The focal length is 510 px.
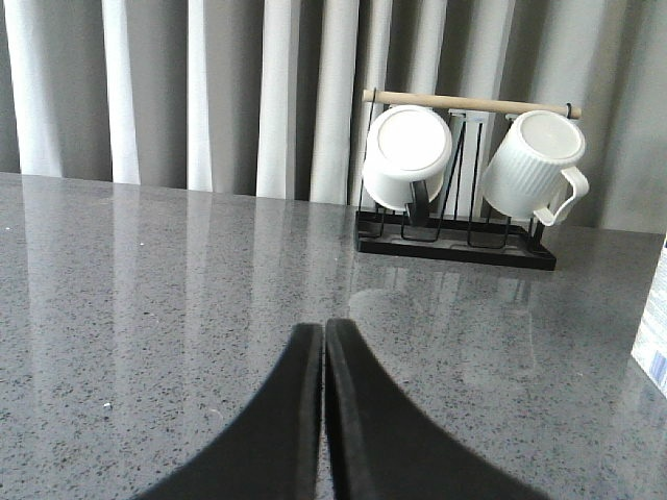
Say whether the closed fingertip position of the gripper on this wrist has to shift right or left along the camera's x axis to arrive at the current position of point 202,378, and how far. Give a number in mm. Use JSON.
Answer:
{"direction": "left", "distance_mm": 83}

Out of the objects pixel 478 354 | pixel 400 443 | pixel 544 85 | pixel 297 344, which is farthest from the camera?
pixel 544 85

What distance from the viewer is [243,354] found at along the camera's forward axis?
0.357 meters

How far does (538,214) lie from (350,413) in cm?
53.9

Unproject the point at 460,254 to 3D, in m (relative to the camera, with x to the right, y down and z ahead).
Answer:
(0.141, 0.029, 0.575)

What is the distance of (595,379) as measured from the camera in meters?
0.366

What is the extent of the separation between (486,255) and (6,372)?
0.454m

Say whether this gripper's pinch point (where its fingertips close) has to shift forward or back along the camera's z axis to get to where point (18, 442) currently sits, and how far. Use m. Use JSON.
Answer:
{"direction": "forward", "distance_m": 0.149}

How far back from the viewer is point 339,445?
7.4 centimetres

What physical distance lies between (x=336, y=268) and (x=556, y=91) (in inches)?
16.82

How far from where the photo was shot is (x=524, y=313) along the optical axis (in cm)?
46.3

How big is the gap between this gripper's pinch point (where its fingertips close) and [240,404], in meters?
0.209

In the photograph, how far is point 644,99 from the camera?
0.721 meters

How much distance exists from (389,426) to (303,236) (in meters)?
0.541

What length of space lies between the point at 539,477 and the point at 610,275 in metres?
0.374

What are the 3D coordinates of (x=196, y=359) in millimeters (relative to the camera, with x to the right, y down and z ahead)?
(-92, 88, 347)

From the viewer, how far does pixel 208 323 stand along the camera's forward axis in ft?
1.296

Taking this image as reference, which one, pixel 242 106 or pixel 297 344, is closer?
pixel 297 344

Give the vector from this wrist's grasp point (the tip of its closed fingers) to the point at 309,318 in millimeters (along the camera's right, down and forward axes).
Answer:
(-20, 39, 300)

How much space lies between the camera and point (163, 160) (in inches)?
30.99

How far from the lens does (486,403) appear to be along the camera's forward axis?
32.7 cm

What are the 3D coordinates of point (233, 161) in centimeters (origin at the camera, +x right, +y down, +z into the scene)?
(-15.1, -10.1, 77.6)

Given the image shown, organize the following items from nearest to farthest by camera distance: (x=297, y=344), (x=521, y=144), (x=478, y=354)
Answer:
(x=297, y=344)
(x=478, y=354)
(x=521, y=144)

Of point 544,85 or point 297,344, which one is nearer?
point 297,344

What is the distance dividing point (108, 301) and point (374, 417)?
0.389 m

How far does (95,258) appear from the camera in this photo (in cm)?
49.4

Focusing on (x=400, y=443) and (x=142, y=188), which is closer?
(x=400, y=443)
